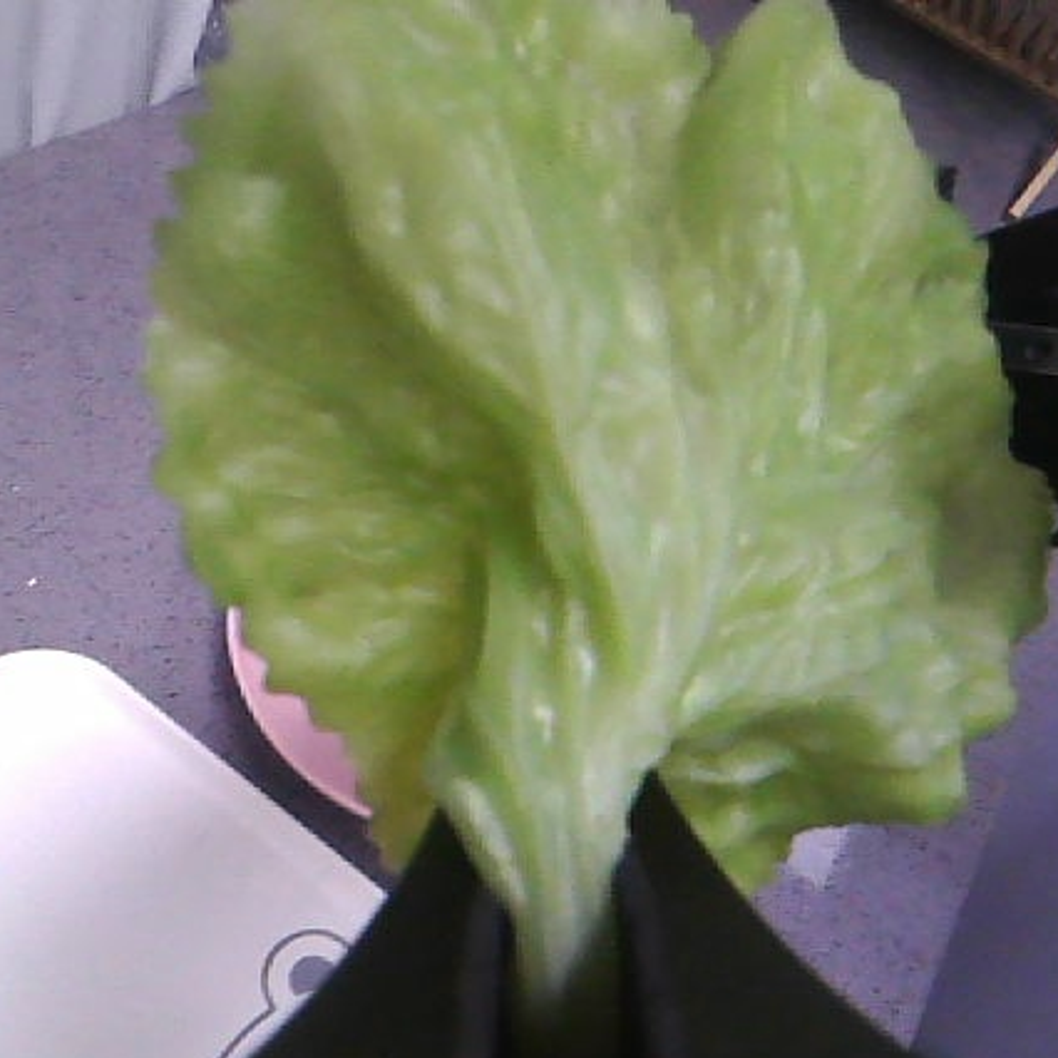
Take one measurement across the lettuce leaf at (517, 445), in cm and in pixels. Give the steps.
Physical size ≈ 8.5 cm
Edges: (217, 591), (966, 229)
Size in the image = √((966 − 217)² + (591 − 229)²) = 832 px
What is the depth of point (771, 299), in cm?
11.0
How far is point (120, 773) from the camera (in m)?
0.461
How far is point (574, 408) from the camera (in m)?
0.101
